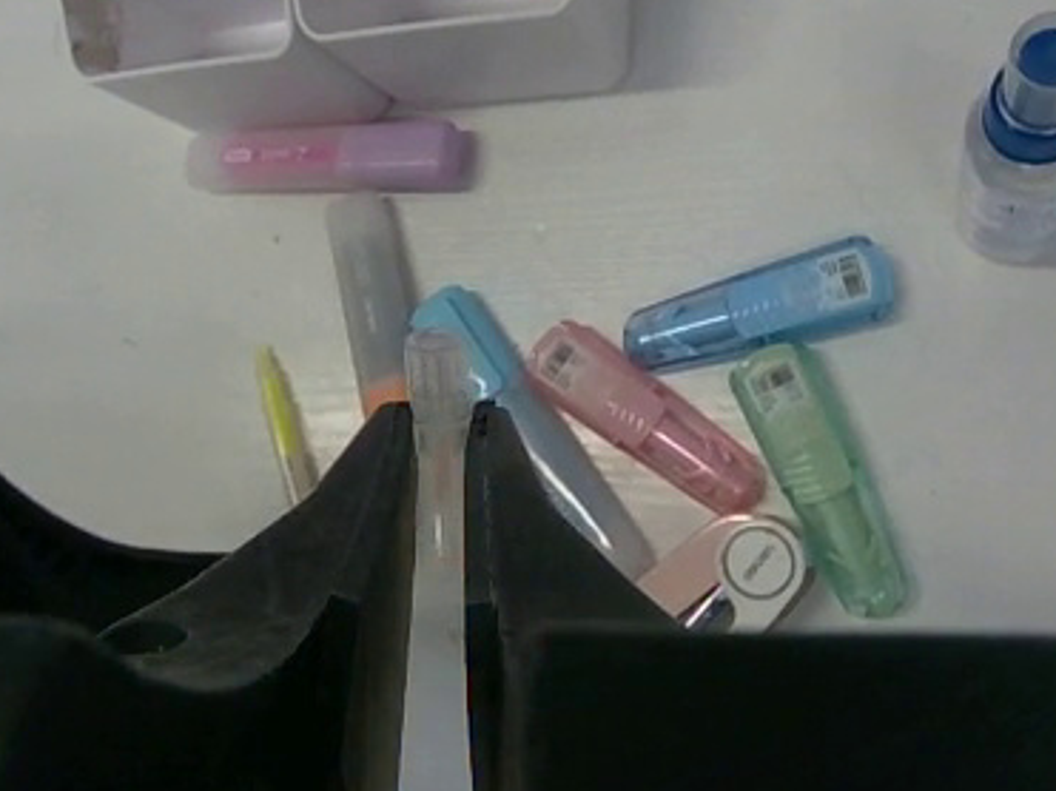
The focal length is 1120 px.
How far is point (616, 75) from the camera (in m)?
0.39
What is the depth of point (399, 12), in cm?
42.6
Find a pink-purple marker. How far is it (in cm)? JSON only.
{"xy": [334, 160], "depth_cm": 41.4}
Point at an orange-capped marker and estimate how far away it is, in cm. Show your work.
Pixel: (371, 285)
Edges: (344, 308), (416, 294)
Size in the image = sqrt((416 - 344)^2 + (308 - 294)^2) = 73 px
True size ≈ 2.7 cm
Depth = focal length * true size / size in the image = 1120 * 2.7 / 73 = 41.4 cm
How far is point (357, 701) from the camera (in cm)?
7.2
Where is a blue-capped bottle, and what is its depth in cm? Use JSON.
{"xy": [1031, 140], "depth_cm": 24.6}
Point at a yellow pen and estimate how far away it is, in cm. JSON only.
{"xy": [286, 428], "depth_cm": 41.4}
